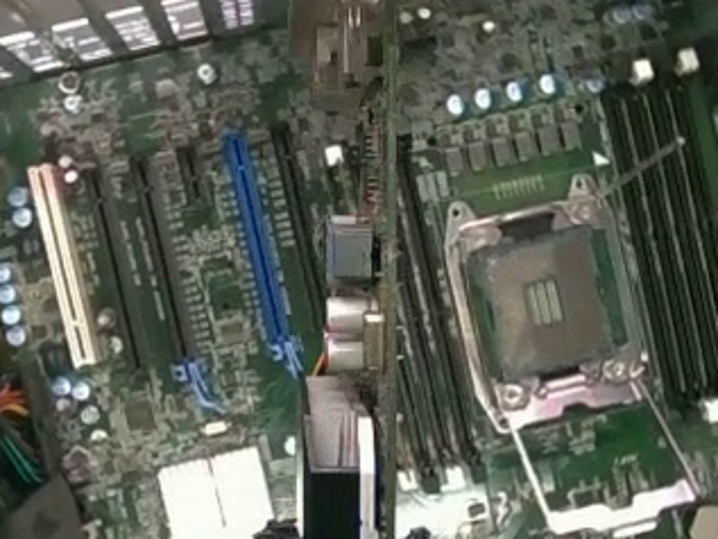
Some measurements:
Prompt: Give a pixel on the processor socket, and its distance along the optical axis in cm.
Response: [546, 291], 39.7 centimetres

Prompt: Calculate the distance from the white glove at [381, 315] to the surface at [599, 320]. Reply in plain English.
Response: I don't see the white glove anywhere in the frame.

Prompt: Is the surface at [96, 73] out past 60 centimetres from the camera?
Response: No.

Prompt: dist the surface at [424, 431] to the surface at [696, 223]? Reply in plain English.
Response: About 15.1 centimetres, straight-line.

